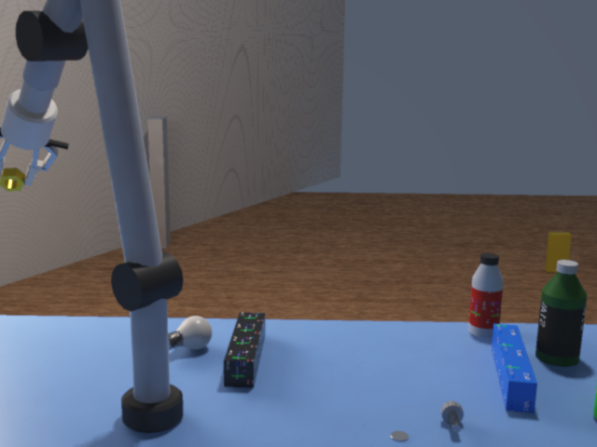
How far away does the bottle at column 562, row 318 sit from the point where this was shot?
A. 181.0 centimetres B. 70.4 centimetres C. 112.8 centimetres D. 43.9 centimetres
C.
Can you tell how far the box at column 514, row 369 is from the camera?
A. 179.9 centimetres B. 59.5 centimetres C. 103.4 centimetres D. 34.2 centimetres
C.
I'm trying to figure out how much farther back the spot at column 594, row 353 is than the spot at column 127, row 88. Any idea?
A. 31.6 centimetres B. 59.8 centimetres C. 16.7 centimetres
A.
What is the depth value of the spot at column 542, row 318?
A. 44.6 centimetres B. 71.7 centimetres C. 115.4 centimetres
C.
